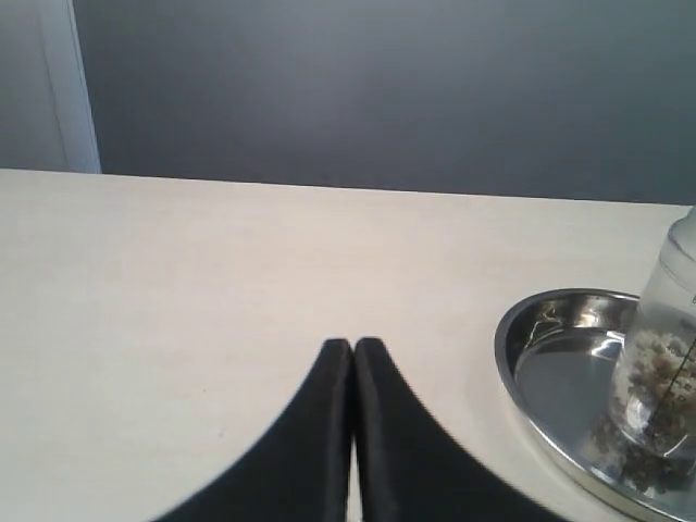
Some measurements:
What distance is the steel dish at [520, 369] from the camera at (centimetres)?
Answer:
45.7
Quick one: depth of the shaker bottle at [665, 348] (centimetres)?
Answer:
33.7
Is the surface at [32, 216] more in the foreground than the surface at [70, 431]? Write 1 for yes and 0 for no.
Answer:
0
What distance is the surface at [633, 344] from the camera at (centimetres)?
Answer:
36.2
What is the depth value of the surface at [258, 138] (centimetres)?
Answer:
97.8
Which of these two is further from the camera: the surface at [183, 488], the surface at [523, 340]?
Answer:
surface at [523, 340]
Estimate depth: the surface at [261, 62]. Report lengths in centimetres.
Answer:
91.0
